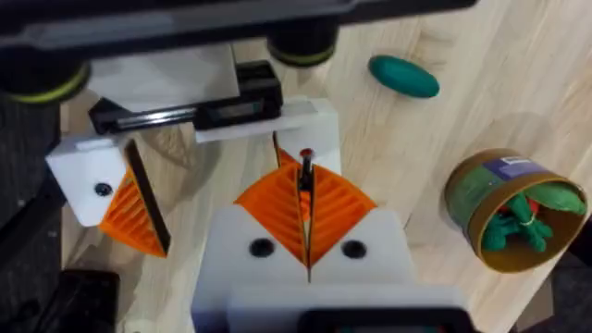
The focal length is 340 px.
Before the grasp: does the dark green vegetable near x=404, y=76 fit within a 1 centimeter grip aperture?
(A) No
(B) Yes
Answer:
A
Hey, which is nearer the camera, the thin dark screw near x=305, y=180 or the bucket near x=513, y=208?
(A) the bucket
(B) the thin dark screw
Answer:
B
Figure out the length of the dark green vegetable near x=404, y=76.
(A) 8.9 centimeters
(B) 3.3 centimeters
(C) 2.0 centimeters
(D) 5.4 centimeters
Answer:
A
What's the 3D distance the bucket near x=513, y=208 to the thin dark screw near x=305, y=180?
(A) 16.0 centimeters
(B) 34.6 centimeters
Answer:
B
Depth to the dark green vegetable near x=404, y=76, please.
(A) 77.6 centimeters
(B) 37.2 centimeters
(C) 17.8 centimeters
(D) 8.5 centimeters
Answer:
B
